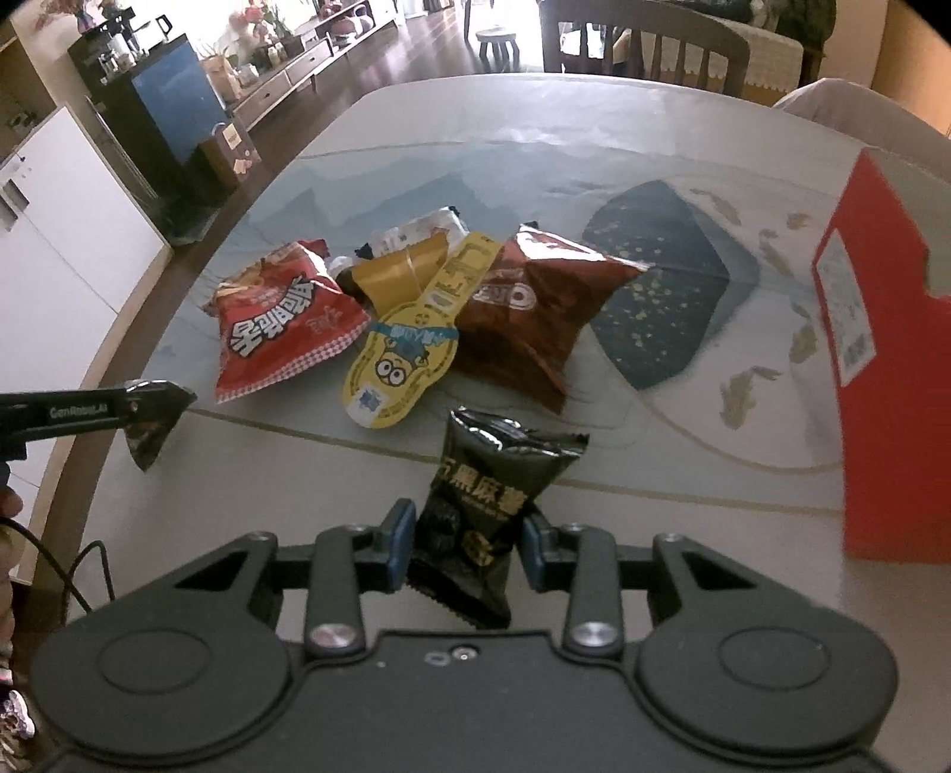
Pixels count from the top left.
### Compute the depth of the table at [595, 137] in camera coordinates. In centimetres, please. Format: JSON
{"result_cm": 32.8}

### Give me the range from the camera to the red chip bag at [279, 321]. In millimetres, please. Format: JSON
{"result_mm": 240}

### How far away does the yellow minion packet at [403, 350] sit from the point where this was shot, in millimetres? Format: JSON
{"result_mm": 226}

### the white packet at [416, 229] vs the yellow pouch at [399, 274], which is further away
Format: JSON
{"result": "white packet"}

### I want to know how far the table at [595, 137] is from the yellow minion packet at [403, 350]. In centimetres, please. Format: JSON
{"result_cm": 27.4}

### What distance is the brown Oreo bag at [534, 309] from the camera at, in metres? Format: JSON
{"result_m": 0.190}

